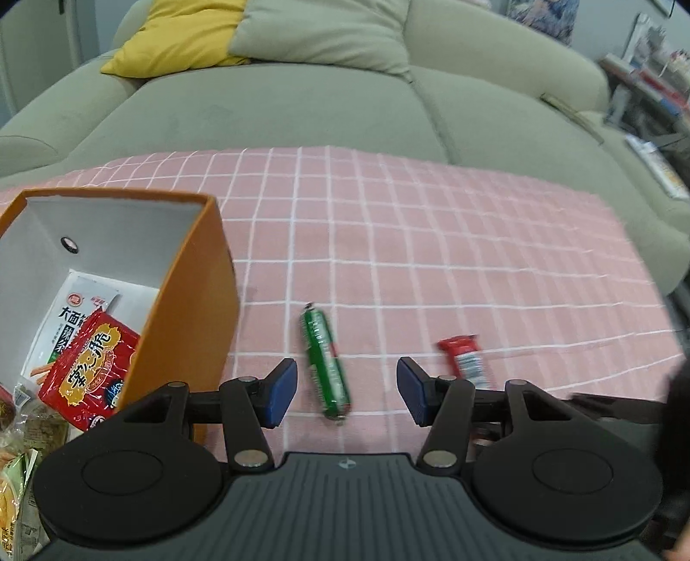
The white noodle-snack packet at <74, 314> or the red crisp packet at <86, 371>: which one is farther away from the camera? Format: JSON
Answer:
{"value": "white noodle-snack packet"}
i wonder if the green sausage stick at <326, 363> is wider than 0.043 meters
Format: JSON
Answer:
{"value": false}
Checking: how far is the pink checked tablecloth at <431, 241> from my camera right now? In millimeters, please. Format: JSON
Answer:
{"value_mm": 331}
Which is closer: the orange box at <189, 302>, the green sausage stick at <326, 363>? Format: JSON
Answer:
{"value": "orange box"}
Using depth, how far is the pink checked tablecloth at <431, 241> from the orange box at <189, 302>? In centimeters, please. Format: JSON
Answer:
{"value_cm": 25.3}
